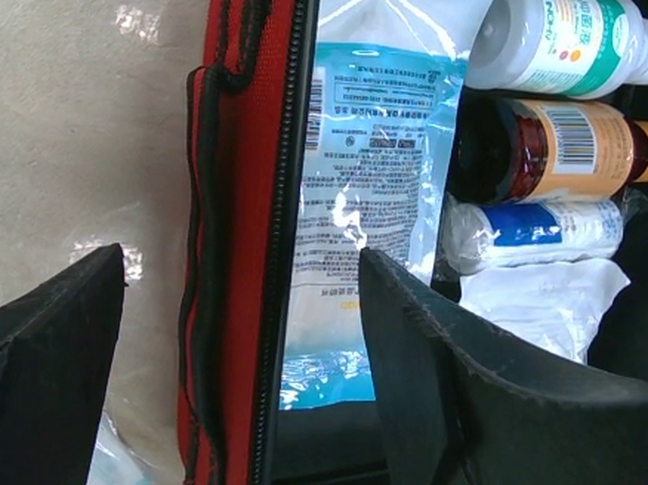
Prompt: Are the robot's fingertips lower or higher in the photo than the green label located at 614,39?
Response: Lower.

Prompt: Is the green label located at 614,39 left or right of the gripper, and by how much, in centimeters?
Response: 14.1 centimeters right.

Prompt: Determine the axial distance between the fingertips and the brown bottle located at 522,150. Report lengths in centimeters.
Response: 6.7 centimeters.

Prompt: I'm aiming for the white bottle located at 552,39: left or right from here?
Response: Right.

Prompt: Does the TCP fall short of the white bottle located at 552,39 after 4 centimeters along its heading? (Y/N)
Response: Y.

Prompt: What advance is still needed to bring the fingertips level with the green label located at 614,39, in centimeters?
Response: 10.1 centimeters.

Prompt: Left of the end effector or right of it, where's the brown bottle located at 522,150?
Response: Right.

